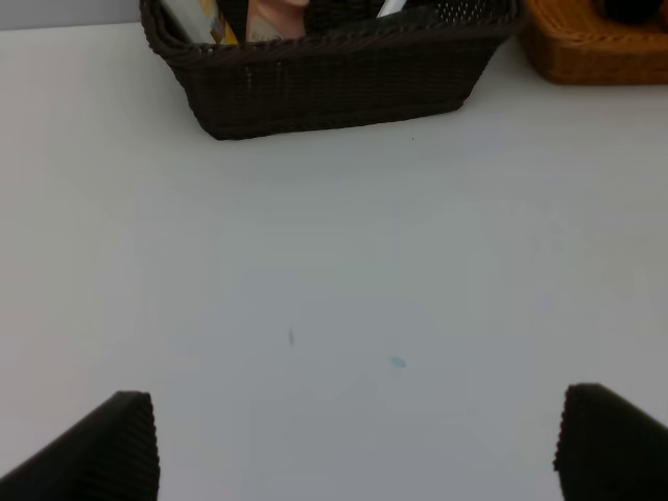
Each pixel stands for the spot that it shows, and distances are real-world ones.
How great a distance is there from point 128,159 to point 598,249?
0.30 metres

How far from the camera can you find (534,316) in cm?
35.3

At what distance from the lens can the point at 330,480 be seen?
0.29 metres

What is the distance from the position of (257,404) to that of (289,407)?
0.052 ft

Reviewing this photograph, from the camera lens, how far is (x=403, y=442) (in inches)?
11.84

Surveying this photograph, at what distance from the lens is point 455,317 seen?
0.35 metres

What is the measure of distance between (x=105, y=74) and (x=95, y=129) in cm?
6.3

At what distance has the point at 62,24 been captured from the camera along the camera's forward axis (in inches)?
19.94

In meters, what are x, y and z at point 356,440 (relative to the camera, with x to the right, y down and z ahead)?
(0.011, 0.092, 0.300)

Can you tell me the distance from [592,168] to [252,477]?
0.996 feet

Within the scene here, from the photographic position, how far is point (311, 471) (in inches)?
11.39

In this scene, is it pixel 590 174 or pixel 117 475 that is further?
pixel 590 174

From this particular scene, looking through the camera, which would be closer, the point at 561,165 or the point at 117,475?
the point at 117,475

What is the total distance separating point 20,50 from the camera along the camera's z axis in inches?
19.09

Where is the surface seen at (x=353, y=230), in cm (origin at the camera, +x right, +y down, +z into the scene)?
(1.3, -1.0, 38.7)

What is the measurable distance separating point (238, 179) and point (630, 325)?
0.25m

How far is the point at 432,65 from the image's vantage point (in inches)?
15.86

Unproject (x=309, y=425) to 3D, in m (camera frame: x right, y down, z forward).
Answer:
(-0.011, 0.085, 0.303)

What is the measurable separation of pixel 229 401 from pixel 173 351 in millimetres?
41

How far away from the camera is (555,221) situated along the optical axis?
40.2 cm
